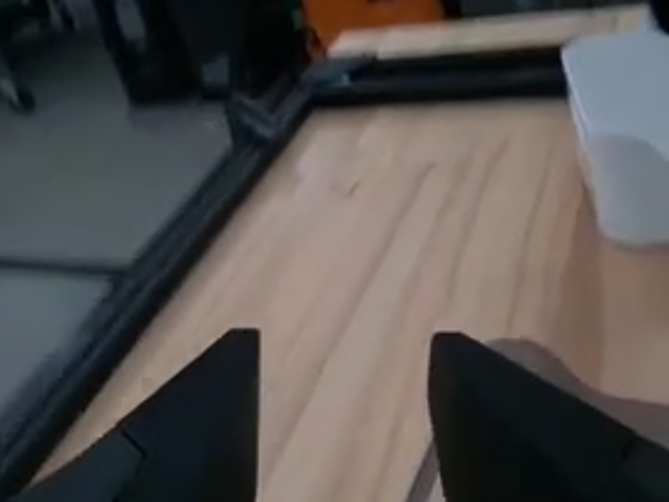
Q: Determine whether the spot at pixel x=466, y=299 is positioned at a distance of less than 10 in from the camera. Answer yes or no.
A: no
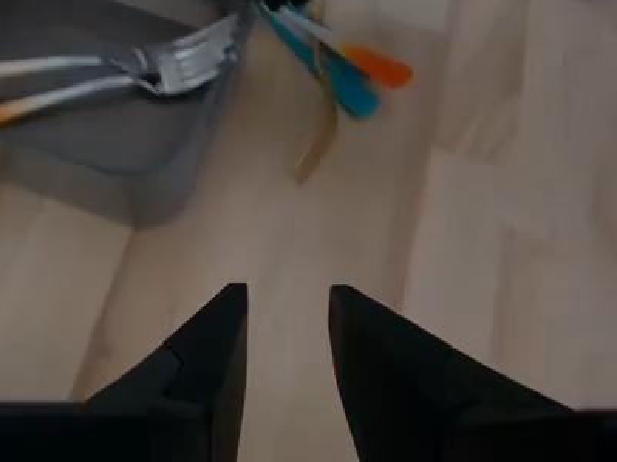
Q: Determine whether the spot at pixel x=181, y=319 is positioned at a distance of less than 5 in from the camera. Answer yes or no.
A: no
